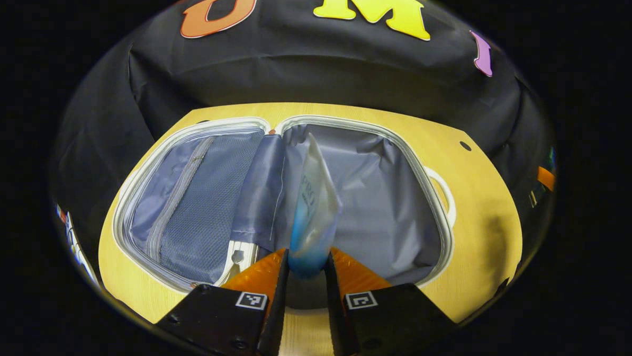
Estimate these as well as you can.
Point (171, 133) — depth? A rough figure will do.
Roughly 33 centimetres.

What's the as-the-crow-flies distance from point (424, 97) to point (411, 116)? A rough figure will do.
It's about 10 centimetres.

Give a pixel on the grey-lined white suitcase, and its distance along the optical axis in centimetres.
(200, 199), 16 centimetres

